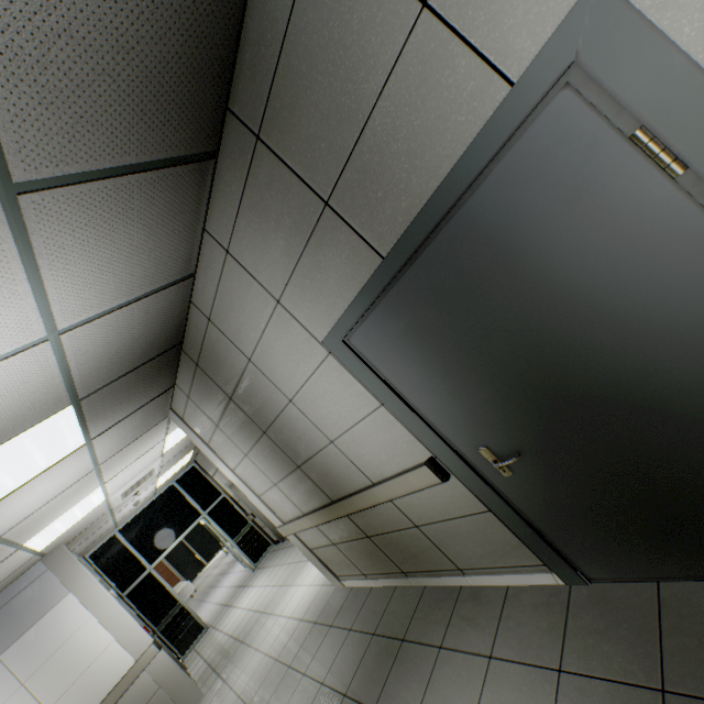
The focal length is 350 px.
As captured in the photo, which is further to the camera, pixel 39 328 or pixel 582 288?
pixel 39 328

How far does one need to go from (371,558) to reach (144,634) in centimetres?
455

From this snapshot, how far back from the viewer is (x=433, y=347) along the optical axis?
6.04 ft

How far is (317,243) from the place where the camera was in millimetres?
1927

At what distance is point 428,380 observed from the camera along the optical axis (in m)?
1.98

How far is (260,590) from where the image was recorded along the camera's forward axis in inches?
299

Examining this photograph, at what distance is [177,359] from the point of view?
3662 millimetres

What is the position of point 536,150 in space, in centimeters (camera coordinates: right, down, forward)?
(62, -68, 119)

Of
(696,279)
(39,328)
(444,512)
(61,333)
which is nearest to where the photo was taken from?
(696,279)

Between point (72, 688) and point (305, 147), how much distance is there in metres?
7.60

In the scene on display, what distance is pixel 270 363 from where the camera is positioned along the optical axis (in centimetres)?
282

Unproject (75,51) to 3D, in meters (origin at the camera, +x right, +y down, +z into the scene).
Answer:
(-0.90, -0.98, 1.14)

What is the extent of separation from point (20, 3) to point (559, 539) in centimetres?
317

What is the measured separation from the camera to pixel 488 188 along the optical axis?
1.32m

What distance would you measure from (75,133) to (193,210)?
0.82 meters

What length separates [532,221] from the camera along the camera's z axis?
51.2 inches

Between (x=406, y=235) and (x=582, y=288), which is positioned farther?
(x=406, y=235)

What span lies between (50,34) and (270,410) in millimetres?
2654

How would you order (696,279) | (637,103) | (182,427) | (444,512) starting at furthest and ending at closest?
(182,427) → (444,512) → (696,279) → (637,103)

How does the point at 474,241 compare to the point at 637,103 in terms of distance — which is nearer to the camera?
the point at 637,103

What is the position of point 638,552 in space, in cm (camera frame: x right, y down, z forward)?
(147, 103, 181)

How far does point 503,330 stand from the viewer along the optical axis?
1.58m

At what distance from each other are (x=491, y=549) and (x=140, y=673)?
6.11 m
